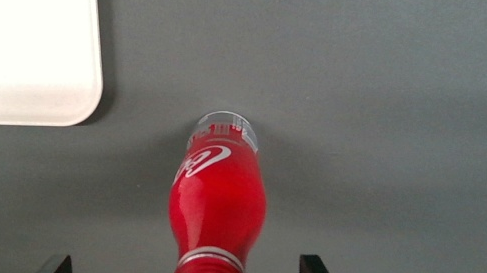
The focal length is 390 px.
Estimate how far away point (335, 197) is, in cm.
31.2
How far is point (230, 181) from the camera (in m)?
0.18
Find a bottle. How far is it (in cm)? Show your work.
Location: (217, 195)
Opposite edges: (172, 227), (261, 227)
Span in the image = 261 - 172 = 89 px
Physical span: about 4.0 cm
Distance from the camera = focal length * physical span / span in the image = 390 * 4.0 / 89 = 17.5 cm
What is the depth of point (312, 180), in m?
0.31
